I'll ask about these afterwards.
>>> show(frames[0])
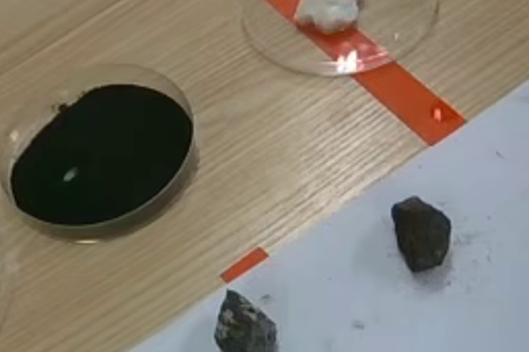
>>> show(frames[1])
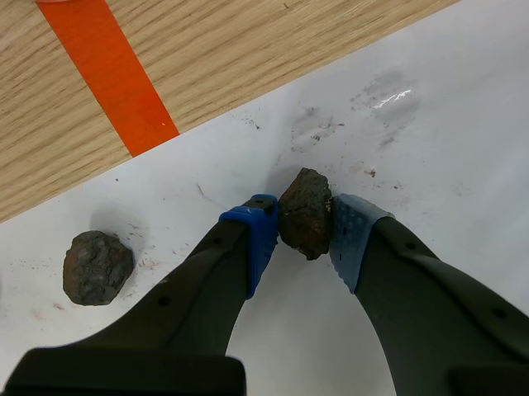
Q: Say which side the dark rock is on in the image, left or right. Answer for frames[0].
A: Right.
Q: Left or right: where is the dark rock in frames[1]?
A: Left.
